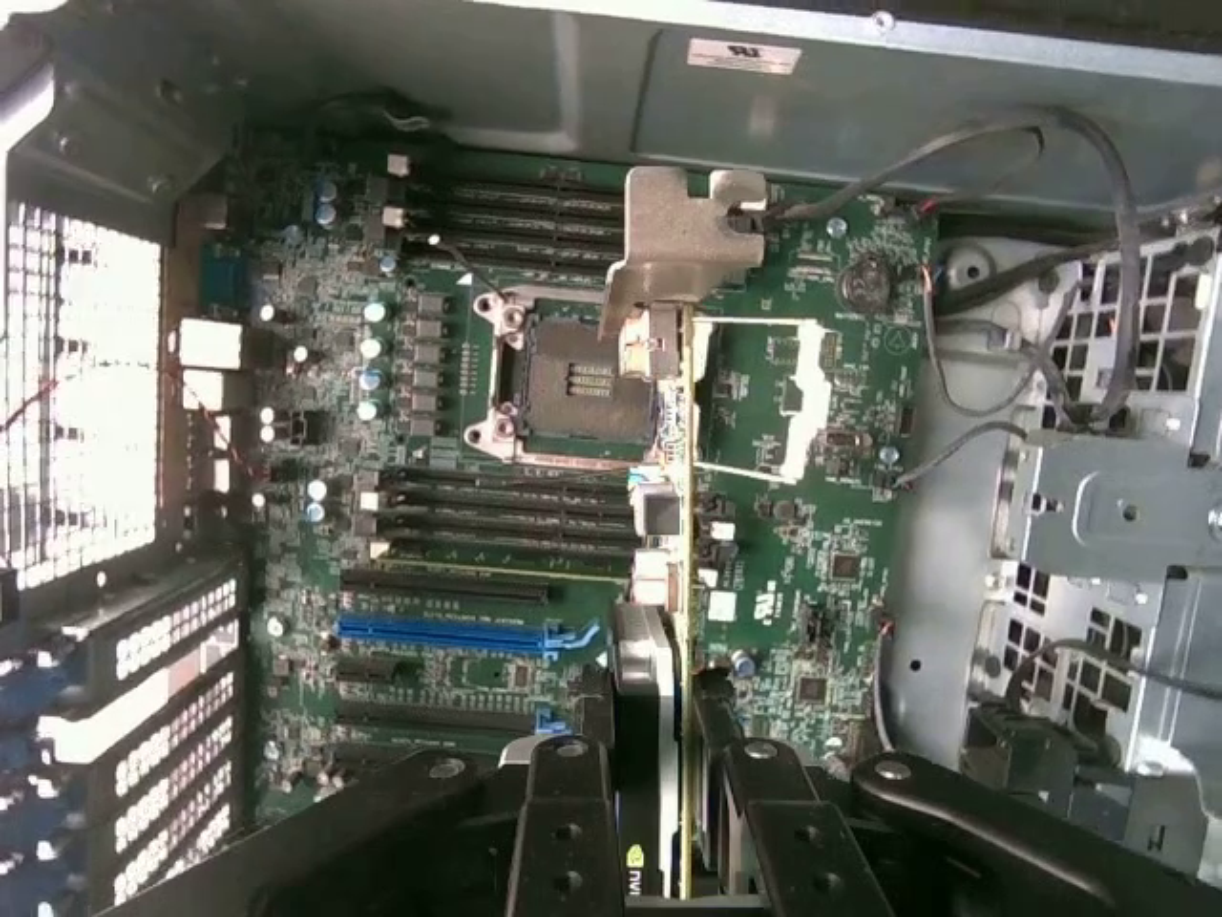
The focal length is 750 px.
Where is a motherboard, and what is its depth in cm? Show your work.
Pixel: (478, 486)
Edge pixels: (253, 477), (892, 514)
Span in the image = sqrt((892 - 253)^2 + (514 - 477)^2) = 640 px
Physical span: about 28.1 cm
Depth = focal length * physical span / span in the image = 750 * 28.1 / 640 = 32.9 cm
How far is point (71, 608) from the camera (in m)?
0.236
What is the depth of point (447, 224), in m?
0.313
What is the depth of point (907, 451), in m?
0.336
